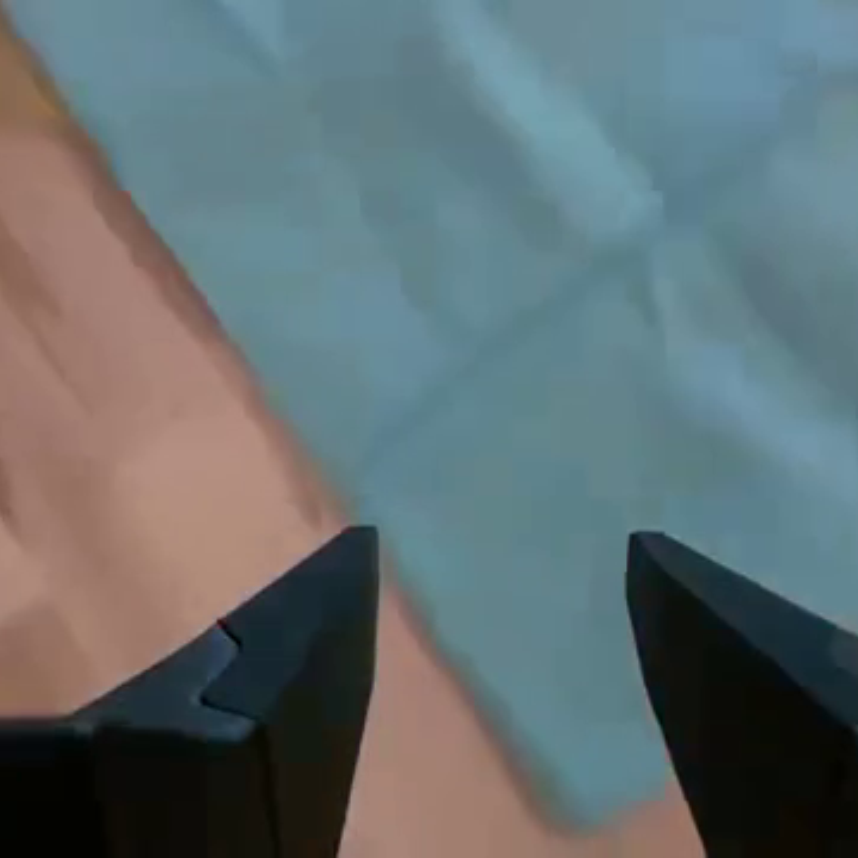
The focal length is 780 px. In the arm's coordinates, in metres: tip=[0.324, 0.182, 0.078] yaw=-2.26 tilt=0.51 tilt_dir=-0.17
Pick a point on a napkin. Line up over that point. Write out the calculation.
Napkin: at (630, 263)
Going straight down, the gripper lands at: (575, 532)
Error right in the picture: about 0.015 m
Error up in the picture: about 0.070 m
Picture right, in the arm's axes = (cos(yaw), sin(yaw)) = (cos(-2.26), sin(-2.26)) = (-0.636, -0.772)
Picture up, in the arm's axes = (-sin(yaw), cos(yaw)) = (0.772, -0.636)
Move = error right * picture right + error up * picture up = 0.015 * (-0.636, -0.772) + 0.070 * (0.772, -0.636) = (0.045, -0.056) m
Goal = tip + move = (0.324, 0.182) + (0.045, -0.056) = (0.369, 0.126) m
Length of the move = sqrt(0.045^2 + (-0.056)^2) = 0.072 m
Lined up before the move (within 0.02 m)? 0.072 >= 0.02, so no
